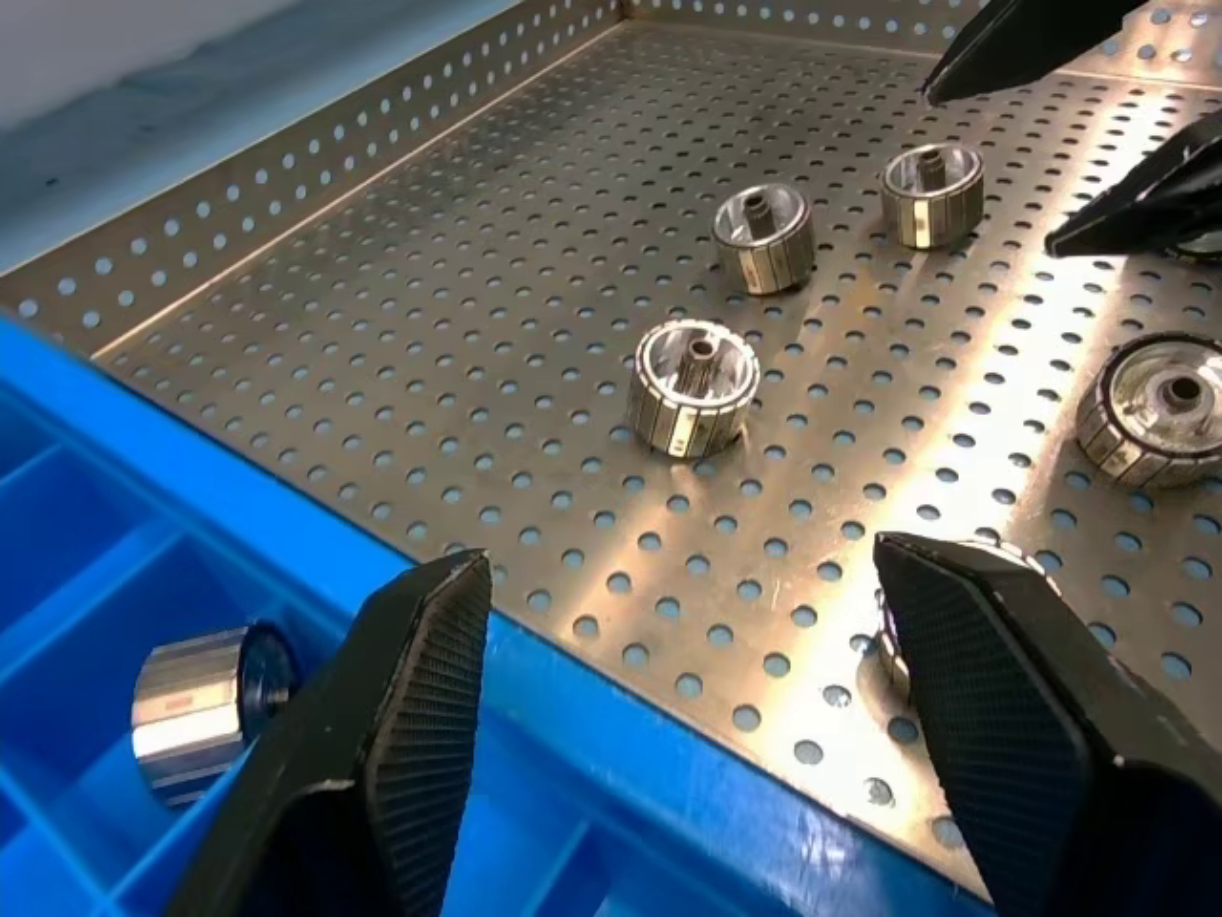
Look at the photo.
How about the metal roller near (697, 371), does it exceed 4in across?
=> nope
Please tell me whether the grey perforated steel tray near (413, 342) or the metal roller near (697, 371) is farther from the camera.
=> grey perforated steel tray
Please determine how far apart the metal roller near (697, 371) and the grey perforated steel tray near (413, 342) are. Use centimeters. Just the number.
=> 15.0
